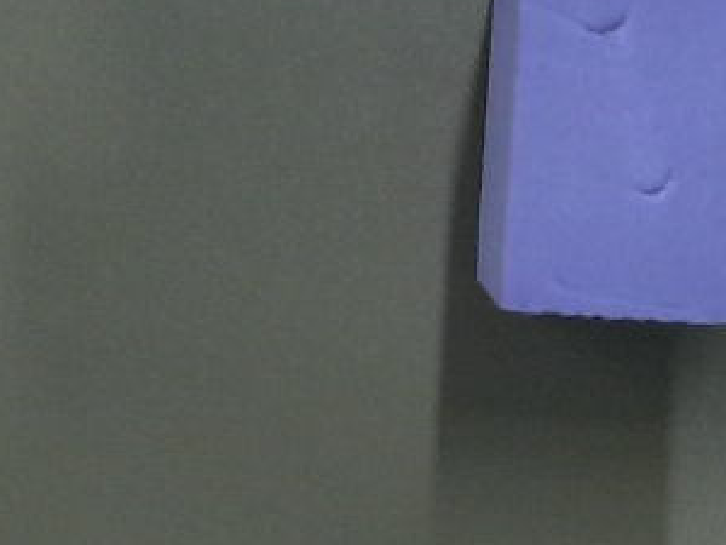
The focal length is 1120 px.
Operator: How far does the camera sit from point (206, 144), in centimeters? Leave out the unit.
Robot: 22.2
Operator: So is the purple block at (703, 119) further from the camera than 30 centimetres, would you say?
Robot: nope
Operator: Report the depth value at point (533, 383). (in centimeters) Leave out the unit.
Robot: 22.2
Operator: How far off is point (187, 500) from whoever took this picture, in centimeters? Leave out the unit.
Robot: 22.6
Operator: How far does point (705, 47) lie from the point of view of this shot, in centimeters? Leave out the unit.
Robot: 15.9
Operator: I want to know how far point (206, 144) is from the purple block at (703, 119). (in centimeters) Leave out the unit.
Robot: 10.1
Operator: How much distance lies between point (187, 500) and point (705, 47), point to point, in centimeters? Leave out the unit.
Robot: 13.3
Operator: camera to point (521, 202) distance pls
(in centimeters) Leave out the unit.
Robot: 16.1
